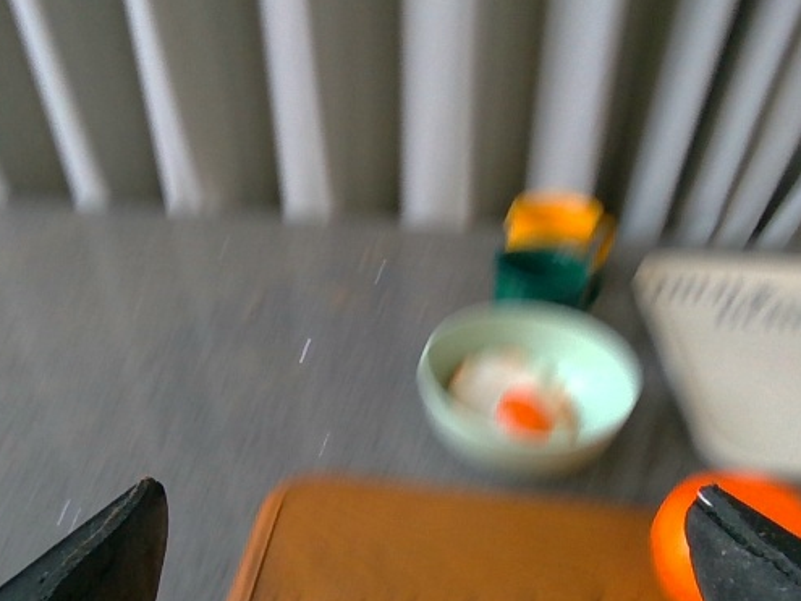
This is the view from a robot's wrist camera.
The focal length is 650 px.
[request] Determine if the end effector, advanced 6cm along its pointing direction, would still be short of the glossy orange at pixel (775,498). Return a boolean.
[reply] true
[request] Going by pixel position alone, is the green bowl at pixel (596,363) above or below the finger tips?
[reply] above
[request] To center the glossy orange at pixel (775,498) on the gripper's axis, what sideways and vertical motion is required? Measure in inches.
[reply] right: 7.0 / down: 5.0
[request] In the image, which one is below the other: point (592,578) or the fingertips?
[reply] point (592,578)
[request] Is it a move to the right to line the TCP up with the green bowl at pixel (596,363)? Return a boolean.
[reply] true
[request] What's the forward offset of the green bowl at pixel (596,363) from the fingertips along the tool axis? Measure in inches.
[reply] 11.2
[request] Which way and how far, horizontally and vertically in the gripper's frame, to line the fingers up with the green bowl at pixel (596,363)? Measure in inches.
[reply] right: 5.6 / down: 5.4
